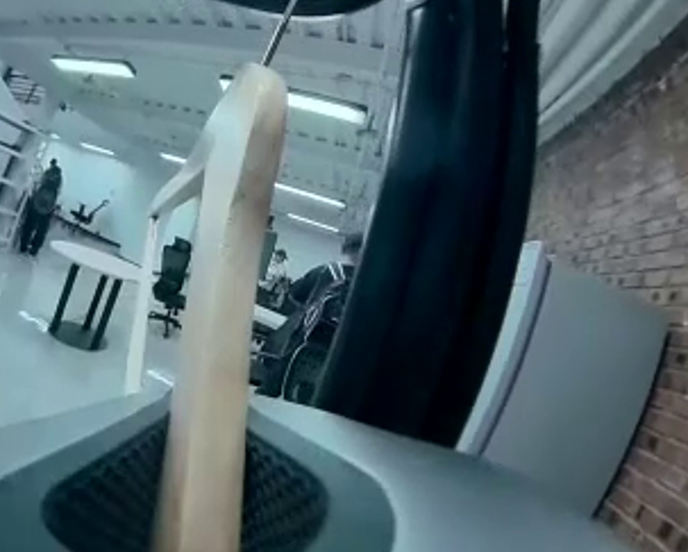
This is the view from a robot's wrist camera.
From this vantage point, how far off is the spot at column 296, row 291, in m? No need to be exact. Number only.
2.4
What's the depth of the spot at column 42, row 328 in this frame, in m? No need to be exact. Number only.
2.2
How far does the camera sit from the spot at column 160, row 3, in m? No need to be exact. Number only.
1.8
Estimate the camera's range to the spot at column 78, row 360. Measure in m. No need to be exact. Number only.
2.2
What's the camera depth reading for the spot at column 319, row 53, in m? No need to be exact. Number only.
2.2
